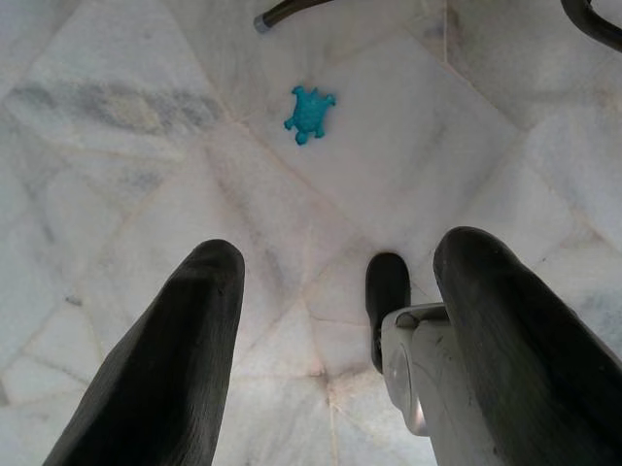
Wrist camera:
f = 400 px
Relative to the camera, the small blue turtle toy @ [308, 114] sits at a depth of 0.625 meters.
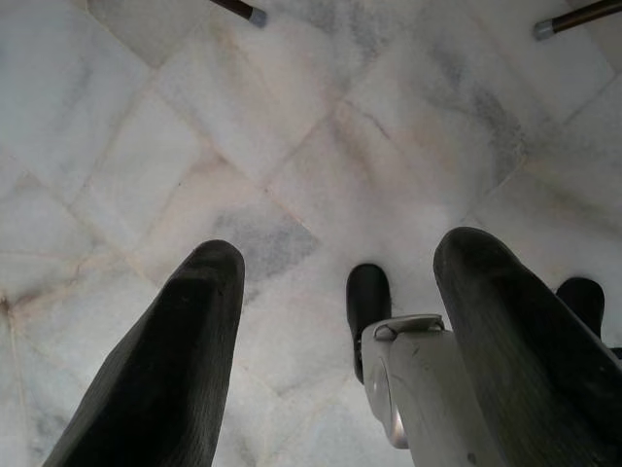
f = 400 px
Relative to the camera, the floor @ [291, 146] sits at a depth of 0.653 meters.
